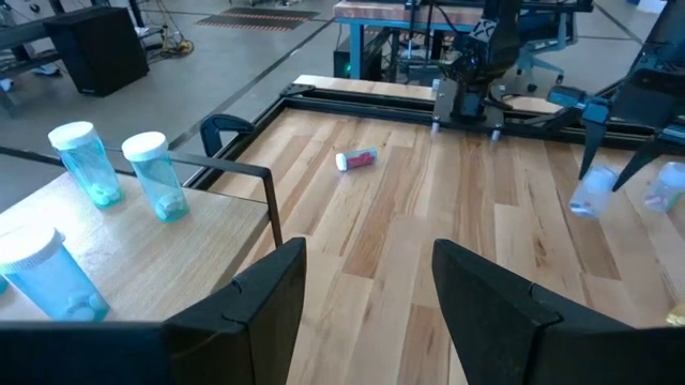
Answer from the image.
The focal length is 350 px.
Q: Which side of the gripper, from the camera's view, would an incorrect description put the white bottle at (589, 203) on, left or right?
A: left
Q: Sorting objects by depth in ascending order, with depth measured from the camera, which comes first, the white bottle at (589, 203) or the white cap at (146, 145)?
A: the white cap
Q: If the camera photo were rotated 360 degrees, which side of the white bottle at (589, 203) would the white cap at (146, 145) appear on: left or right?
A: left
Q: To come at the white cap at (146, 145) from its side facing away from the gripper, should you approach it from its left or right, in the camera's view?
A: left
